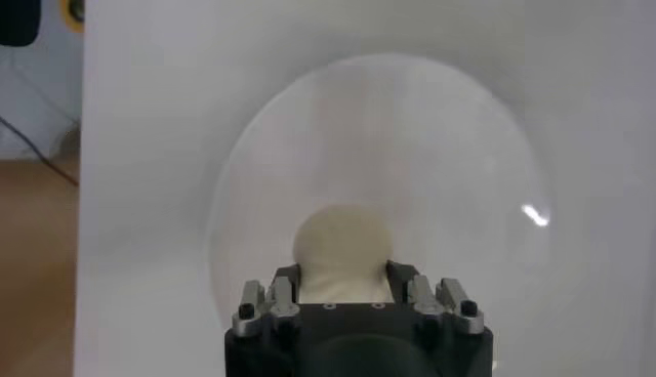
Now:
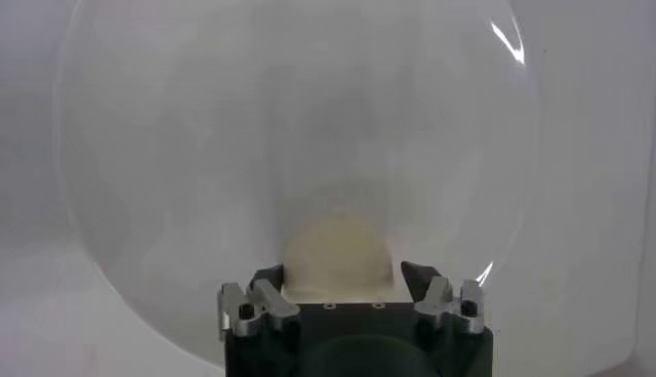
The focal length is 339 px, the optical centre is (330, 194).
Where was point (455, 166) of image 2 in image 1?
[480, 262]
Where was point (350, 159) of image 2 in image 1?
[399, 251]
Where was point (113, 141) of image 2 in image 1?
[239, 228]
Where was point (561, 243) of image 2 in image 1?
[567, 333]
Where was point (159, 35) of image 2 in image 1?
[281, 158]
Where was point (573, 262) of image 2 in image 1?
[578, 352]
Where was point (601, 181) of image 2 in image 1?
[604, 284]
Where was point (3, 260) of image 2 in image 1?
[151, 303]
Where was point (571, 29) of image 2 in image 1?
[580, 160]
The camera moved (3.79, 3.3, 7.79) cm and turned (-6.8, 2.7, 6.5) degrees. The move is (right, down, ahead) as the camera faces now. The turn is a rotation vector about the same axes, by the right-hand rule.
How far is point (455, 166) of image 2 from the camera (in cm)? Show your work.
Same point in image 1: (480, 262)
Lens distortion: small
Without the rotation = (480, 262) rotated by (6.8, -2.7, -6.5) degrees = (464, 204)
Shift in y = 204 - 166 = 38 px
Pixels from centre = 204 - 194 = 10 px
Depth = (focal length * move down - pixels from centre * move ahead) / shift = (339 * 3.3 - 10 * 7.79) / 38 = (1118.7 - 77.9) / 38 = 1040.8 / 38 = 27.4 cm
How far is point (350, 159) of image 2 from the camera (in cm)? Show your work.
Same point in image 1: (399, 251)
Lens distortion: small
Without the rotation = (399, 251) rotated by (6.8, -2.7, -6.5) degrees = (385, 203)
Shift in y = 203 - 159 = 44 px
Pixels from centre = 203 - 194 = 9 px
Depth = (focal length * move down - pixels from centre * move ahead) / shift = (339 * 3.3 - 9 * 7.79) / 44 = (1118.7 - 70.11) / 44 = 1048.59 / 44 = 23.8 cm
